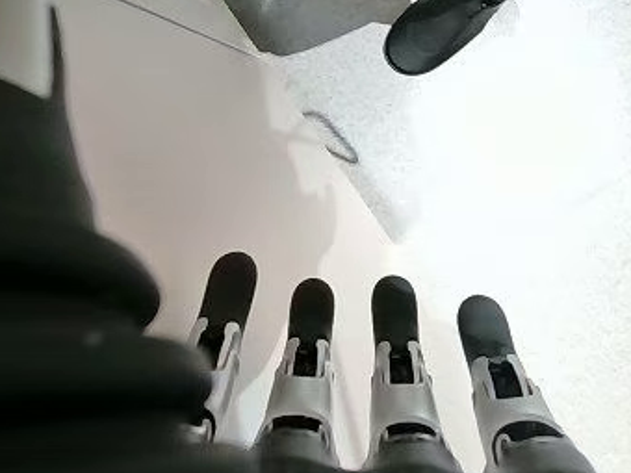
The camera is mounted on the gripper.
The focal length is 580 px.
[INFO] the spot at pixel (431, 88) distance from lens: 55 centimeters.
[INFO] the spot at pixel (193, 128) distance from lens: 23 centimeters.
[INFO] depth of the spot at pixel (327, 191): 40 centimeters.
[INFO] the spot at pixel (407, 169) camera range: 57 centimeters.
